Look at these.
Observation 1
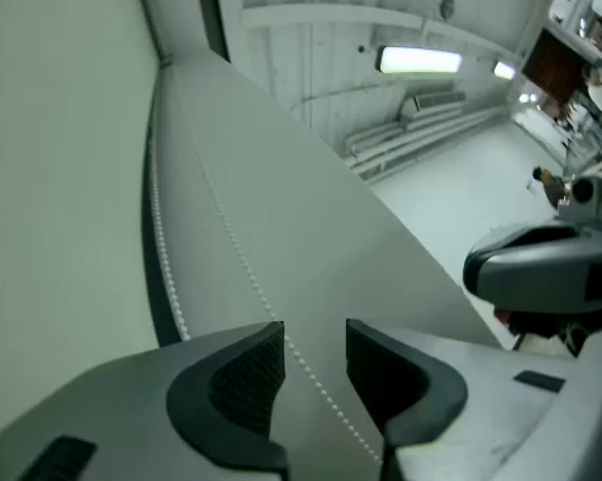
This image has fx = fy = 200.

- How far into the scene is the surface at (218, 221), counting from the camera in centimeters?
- 20.2 centimetres
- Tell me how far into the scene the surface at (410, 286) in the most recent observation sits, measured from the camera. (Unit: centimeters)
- 16.2 centimetres
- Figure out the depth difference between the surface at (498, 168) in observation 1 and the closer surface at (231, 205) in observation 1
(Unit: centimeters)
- 197.1 centimetres
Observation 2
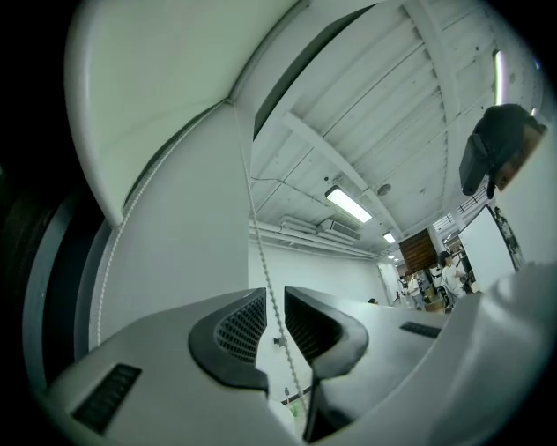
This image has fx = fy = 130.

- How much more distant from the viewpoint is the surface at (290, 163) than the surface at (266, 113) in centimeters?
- 49.6 centimetres
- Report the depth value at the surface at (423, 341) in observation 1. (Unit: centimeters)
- 7.5 centimetres
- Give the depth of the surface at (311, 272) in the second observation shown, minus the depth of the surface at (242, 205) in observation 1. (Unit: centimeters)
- 235.5 centimetres
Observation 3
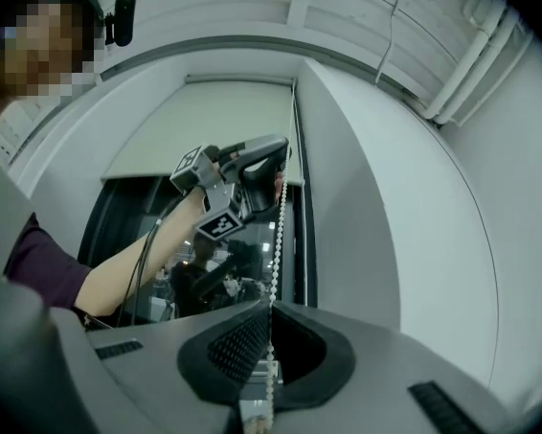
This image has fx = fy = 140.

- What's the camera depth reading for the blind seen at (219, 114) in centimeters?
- 55.3 centimetres
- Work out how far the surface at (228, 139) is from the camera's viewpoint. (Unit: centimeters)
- 48.3 centimetres
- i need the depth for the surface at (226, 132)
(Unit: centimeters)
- 50.0 centimetres
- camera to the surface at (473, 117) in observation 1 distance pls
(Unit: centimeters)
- 212.0 centimetres
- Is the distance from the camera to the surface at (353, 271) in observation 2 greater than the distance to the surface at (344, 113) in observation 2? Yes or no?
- Yes
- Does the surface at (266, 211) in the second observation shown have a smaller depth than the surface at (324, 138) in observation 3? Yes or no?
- No
